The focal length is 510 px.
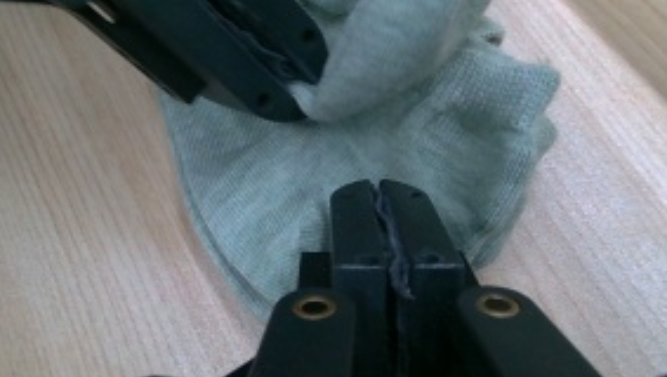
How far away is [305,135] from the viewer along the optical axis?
0.348 ft

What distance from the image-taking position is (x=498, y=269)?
0.372 ft

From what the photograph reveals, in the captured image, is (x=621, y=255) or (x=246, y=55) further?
(x=621, y=255)

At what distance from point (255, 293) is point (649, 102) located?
0.101 meters

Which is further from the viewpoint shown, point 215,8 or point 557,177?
point 557,177

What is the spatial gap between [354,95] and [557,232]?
0.058 meters

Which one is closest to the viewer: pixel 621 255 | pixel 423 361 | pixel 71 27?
pixel 423 361

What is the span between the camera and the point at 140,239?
124 millimetres

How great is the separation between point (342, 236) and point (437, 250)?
0.014 meters

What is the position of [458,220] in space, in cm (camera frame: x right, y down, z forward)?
(2.4, 0.6, 9.7)

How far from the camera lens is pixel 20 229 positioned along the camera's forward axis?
0.419 feet

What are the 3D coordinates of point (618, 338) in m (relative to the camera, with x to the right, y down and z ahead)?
(0.060, 0.031, 0.107)

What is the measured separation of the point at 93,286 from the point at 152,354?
2.2cm

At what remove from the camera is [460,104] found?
93mm

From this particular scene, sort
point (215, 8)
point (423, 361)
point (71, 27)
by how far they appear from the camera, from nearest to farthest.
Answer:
point (423, 361), point (215, 8), point (71, 27)

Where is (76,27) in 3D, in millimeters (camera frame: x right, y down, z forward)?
(-72, -45, 143)

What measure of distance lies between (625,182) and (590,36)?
0.038 m

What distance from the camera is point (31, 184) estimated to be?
0.131 meters

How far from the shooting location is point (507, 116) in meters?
0.089

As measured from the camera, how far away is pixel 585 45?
0.411 ft

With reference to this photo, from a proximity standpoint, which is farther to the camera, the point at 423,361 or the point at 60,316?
the point at 60,316

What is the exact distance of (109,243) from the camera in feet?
0.407
